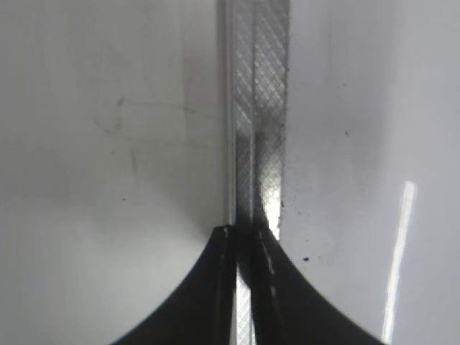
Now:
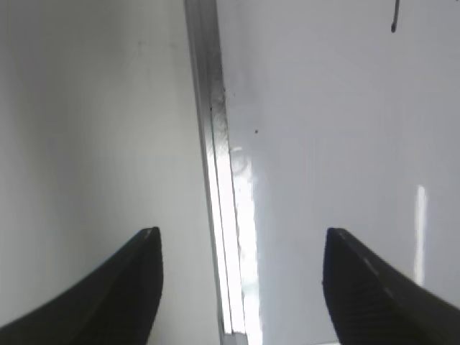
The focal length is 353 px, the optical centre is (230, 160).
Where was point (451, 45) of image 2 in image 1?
out of view
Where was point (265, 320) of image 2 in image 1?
out of view
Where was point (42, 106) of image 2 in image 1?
out of view
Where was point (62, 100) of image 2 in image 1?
out of view
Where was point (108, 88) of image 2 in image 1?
[45, 188]
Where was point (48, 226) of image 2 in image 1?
out of view
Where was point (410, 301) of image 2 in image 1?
on the gripper
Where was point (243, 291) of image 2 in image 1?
out of view
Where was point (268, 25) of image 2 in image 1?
[396, 72]
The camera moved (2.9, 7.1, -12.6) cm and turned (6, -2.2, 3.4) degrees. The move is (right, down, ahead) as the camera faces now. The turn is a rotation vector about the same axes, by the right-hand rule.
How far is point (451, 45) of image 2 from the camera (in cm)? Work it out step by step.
In image 1: out of view, so can't triangulate
Estimated depth ≈ 25.9 cm
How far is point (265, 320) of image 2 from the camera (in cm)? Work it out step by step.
In image 1: out of view, so can't triangulate
Estimated depth ≈ 29.2 cm
